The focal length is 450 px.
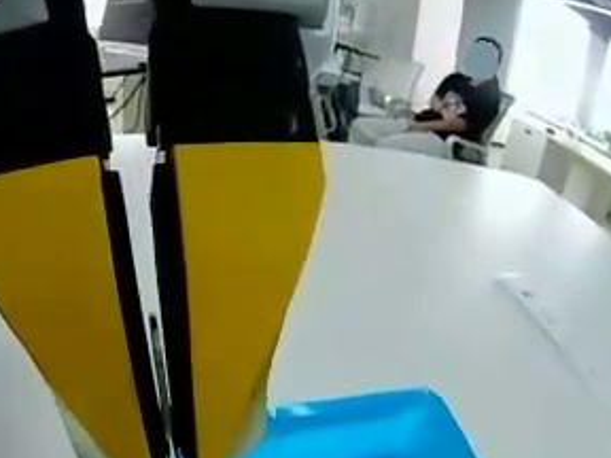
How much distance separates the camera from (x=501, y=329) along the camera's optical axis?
39.8 cm

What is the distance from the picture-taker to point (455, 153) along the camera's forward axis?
221.0cm

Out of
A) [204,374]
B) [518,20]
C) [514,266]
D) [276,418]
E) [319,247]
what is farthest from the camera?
[518,20]

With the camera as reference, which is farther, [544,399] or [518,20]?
[518,20]

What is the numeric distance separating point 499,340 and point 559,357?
75 mm

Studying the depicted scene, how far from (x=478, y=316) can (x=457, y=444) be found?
0.228 metres

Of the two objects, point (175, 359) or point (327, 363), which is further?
point (327, 363)

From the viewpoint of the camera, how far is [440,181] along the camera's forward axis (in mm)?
785

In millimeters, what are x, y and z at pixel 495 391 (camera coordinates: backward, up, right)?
(-316, -115, 156)

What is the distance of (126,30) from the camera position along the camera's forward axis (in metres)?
0.860

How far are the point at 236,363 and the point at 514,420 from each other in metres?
0.313

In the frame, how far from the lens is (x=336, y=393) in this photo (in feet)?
0.918

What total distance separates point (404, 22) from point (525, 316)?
4098mm

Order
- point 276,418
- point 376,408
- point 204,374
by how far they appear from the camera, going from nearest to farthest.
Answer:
1. point 204,374
2. point 276,418
3. point 376,408

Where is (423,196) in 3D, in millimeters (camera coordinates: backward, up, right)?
(-685, 57, 184)

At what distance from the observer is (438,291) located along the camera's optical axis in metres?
0.430

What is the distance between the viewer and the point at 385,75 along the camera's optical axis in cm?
343.5

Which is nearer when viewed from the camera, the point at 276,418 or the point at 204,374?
the point at 204,374

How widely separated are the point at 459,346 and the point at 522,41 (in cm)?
454.8

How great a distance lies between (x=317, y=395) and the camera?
27.4cm

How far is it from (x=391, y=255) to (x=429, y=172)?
397 millimetres

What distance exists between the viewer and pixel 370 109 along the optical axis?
3.200 metres

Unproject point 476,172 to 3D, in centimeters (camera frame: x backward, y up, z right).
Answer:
(-93.7, 13.7, 37.7)
